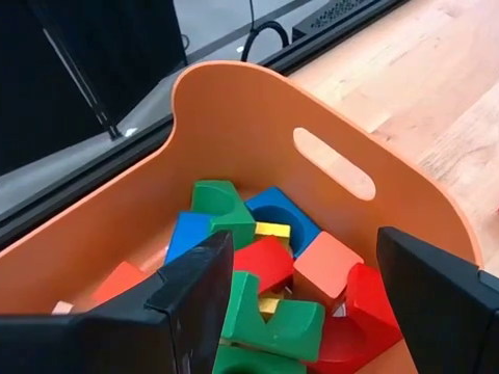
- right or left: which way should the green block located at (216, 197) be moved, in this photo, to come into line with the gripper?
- Right
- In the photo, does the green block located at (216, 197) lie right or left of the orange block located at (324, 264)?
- Left
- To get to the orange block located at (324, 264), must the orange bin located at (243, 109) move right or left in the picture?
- Right
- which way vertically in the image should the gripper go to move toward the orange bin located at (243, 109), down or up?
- Up
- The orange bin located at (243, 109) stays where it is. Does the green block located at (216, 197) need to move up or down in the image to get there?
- Up
